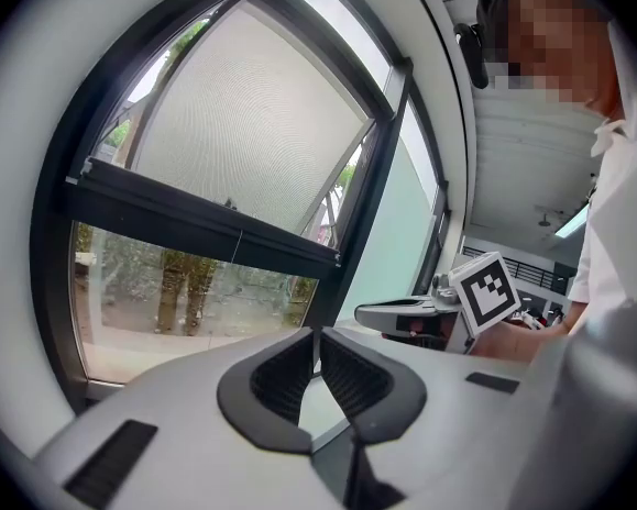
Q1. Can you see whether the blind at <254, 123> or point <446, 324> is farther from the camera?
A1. My answer is the blind at <254, 123>.

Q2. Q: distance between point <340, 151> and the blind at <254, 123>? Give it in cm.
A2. 43.1 cm

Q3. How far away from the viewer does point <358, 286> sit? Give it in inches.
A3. Around 39.3 in.

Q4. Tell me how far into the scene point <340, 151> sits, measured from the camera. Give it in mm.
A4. The camera is 746 mm from point <340, 151>.

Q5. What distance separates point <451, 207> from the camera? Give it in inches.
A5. Looks like 95.1 in.

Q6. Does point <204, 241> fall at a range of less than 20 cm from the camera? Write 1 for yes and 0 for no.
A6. 0

